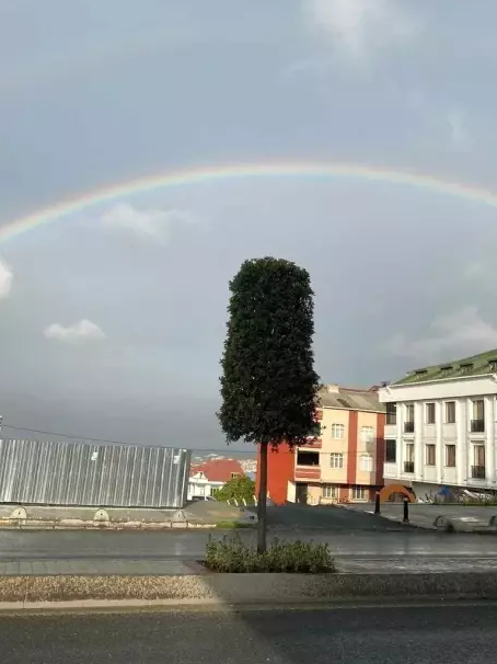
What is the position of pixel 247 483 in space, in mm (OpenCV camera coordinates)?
(-24, 14283, 68850)

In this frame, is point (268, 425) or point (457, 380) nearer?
point (268, 425)

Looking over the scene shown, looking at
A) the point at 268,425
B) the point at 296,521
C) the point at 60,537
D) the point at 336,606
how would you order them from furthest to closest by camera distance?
1. the point at 296,521
2. the point at 60,537
3. the point at 268,425
4. the point at 336,606

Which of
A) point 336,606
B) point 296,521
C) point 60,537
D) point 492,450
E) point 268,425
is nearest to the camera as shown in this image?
point 336,606

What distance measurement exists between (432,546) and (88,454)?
15692mm

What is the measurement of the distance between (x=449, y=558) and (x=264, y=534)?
270 inches

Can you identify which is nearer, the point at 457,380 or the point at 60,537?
the point at 60,537

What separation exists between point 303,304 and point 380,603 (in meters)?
4.86

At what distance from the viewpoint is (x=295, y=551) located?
11.3 metres

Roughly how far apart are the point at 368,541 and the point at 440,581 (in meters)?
12.2

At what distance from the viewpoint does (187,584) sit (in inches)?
380

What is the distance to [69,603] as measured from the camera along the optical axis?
9163 millimetres

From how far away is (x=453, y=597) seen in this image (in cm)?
1092

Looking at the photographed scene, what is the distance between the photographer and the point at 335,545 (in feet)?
69.4

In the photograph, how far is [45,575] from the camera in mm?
9426

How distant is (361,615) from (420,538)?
16.0 metres

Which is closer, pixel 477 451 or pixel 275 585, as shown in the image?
pixel 275 585

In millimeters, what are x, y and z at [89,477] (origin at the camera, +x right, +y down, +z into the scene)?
(-6760, 6145, 31085)

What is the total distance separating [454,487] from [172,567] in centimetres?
5902

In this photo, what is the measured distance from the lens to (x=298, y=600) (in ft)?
33.5

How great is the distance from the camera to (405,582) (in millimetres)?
10728

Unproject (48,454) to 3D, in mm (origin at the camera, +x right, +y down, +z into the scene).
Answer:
(-8509, 5185, 31137)

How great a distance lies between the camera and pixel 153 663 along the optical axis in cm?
695
